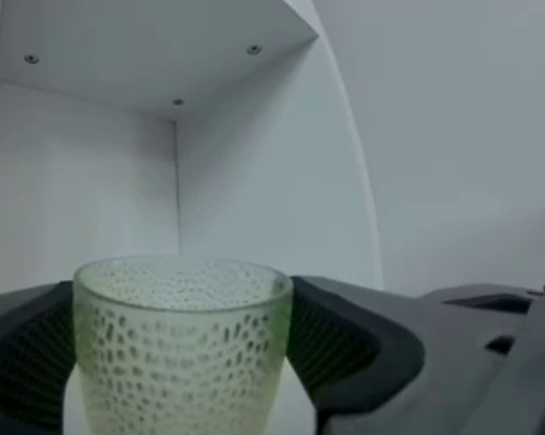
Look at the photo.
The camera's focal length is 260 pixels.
the spot at pixel (x=196, y=279) range from camera: 11 cm
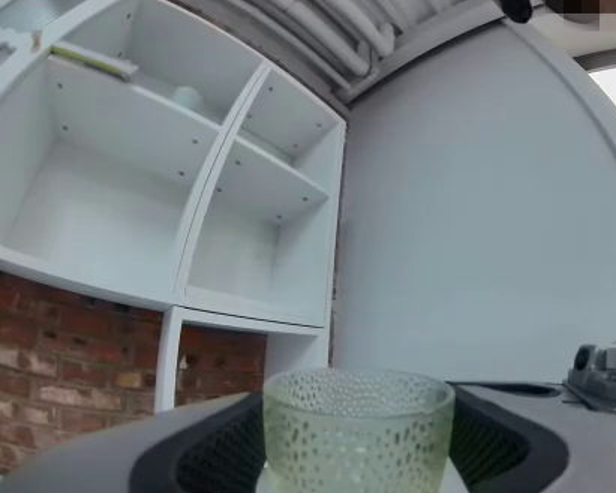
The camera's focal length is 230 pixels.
the spot at pixel (x=550, y=352) range from camera: 28 cm
